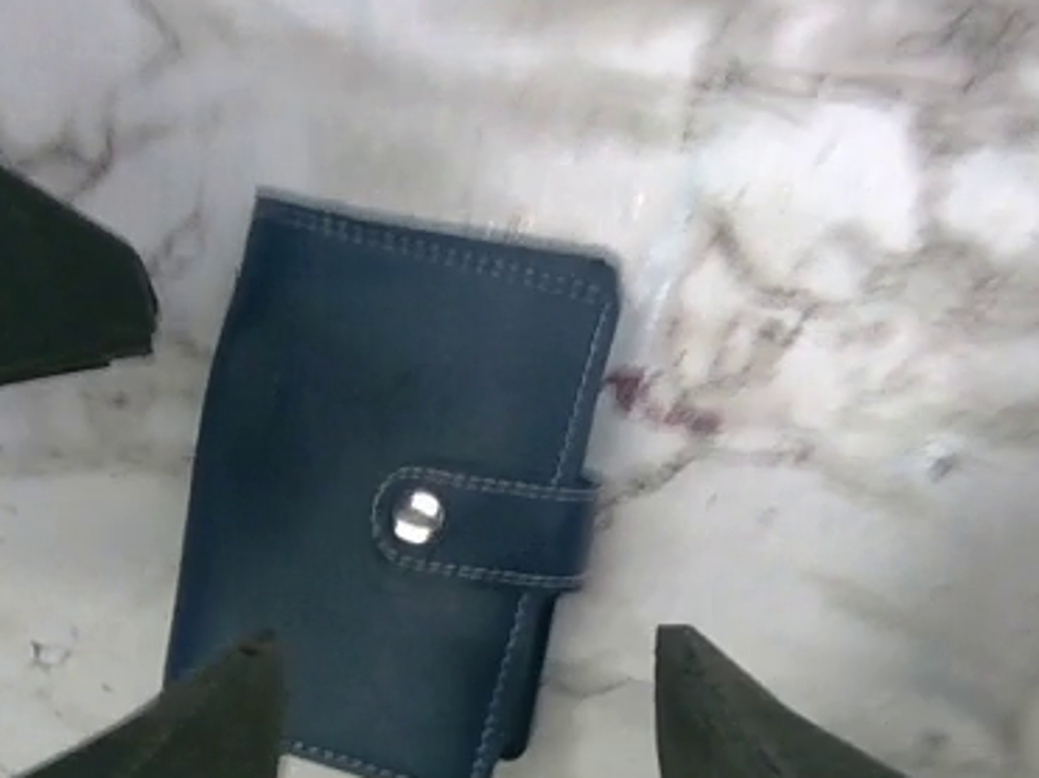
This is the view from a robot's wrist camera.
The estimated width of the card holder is 7.9 cm.
